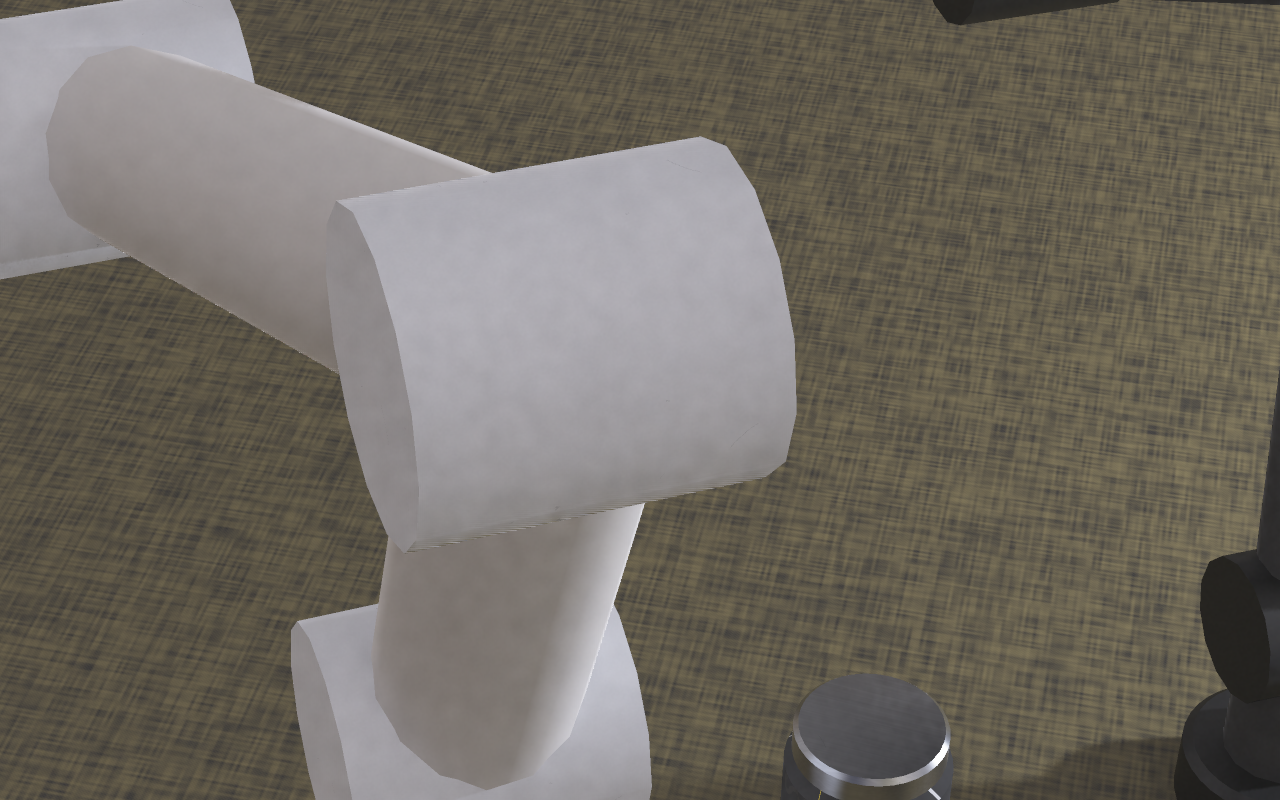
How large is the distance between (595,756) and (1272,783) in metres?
0.37

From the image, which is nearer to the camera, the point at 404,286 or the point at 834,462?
the point at 404,286

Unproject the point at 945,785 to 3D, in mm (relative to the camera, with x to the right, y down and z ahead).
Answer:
(122, 154, 1135)

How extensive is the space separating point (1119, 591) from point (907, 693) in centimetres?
25.7

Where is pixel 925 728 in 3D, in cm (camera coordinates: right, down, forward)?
(11.4, 13.1, 113.4)

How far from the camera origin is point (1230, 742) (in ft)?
4.06

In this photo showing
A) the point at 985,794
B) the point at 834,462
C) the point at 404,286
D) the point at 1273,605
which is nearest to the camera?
the point at 404,286

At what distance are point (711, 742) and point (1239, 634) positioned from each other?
0.25 meters

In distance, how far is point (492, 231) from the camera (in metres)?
0.76

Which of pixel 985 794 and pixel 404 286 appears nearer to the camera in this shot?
pixel 404 286

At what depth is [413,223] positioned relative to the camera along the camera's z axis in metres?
0.76

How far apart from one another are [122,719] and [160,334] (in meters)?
0.29

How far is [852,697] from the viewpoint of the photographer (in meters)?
1.15

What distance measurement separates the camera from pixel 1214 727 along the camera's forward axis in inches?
49.32

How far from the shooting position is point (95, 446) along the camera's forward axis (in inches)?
56.82

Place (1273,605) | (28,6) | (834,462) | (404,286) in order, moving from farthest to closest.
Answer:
1. (28,6)
2. (834,462)
3. (1273,605)
4. (404,286)

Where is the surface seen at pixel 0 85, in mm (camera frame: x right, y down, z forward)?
(-239, -117, 1060)

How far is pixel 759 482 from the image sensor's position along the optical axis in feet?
4.70

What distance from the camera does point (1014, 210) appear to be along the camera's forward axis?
1623 mm

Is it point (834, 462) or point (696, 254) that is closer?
point (696, 254)

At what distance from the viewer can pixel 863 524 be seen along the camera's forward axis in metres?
1.41

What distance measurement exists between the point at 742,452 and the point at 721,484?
2.6 cm

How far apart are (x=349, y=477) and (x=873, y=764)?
1.329 feet
